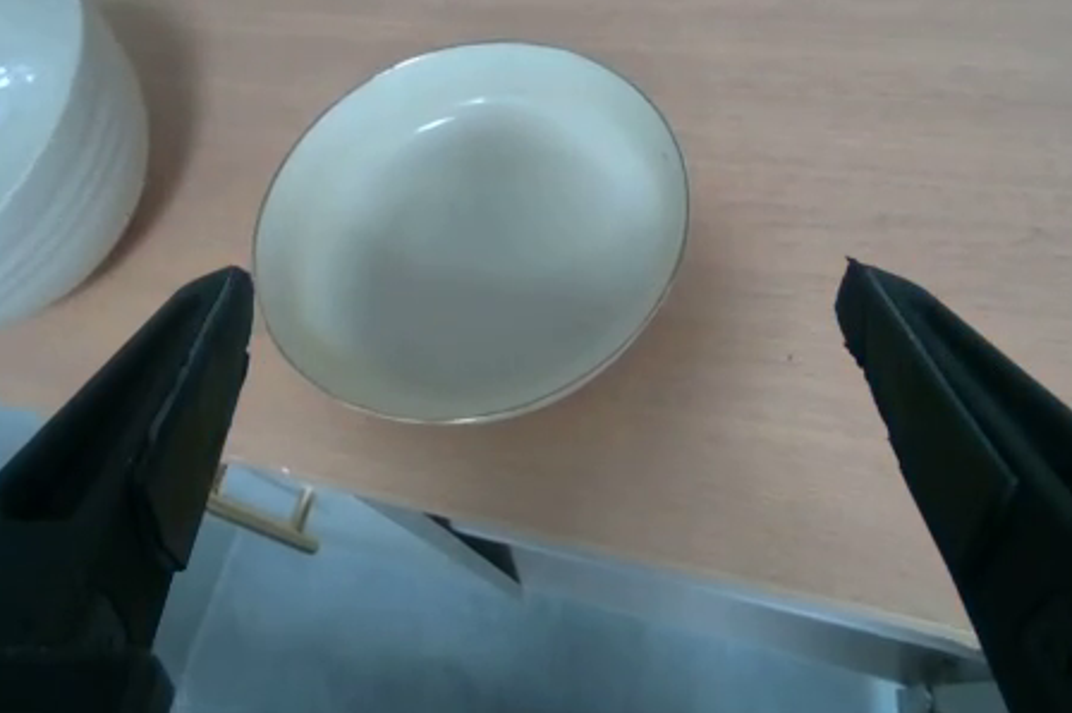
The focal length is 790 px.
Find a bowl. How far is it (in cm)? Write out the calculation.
Pixel: (472, 223)
Edge pixels: (257, 233), (685, 233)
Size in pixels = 685 - 257 = 428 px
Actual size ≈ 14.5 cm
Depth = focal length * actual size / size in pixels = 790 * 14.5 / 428 = 26.8 cm
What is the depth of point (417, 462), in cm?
23.7
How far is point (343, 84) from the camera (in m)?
0.331
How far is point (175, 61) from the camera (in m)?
0.362
